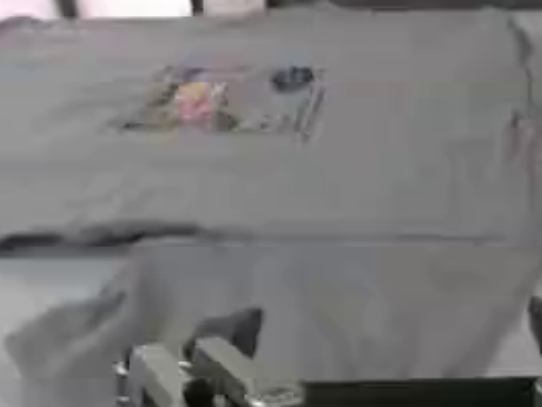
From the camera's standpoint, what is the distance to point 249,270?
1.056 ft

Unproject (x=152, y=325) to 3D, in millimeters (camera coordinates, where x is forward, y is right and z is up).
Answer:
(299, -48, -51)

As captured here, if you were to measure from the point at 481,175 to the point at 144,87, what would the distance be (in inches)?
12.06

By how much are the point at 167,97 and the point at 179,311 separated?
10.94 inches

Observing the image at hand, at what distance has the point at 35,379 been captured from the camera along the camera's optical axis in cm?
28.5

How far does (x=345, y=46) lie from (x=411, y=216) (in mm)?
299

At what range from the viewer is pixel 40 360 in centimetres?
29.2

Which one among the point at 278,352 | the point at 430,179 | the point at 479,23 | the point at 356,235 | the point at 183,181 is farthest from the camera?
the point at 479,23

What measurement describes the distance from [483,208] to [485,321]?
90mm

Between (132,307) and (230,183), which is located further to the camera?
(230,183)

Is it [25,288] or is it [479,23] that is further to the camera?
[479,23]

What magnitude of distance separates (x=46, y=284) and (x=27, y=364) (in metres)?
0.063

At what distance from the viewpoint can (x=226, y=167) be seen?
0.430m

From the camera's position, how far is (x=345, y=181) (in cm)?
39.3

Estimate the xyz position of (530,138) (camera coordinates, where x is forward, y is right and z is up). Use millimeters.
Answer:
(408, 163, 41)

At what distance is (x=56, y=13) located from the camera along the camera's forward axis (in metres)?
2.091

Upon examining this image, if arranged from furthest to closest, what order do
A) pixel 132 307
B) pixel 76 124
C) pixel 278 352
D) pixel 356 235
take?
pixel 76 124, pixel 356 235, pixel 132 307, pixel 278 352

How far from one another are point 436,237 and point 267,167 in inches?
5.10

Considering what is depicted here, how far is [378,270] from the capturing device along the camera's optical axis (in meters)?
0.314

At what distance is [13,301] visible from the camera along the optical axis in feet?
1.113

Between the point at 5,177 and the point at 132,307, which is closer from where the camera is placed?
the point at 132,307

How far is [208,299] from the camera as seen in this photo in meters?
0.309

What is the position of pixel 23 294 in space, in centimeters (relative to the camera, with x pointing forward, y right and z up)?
(34.1, -11.3, -4.2)
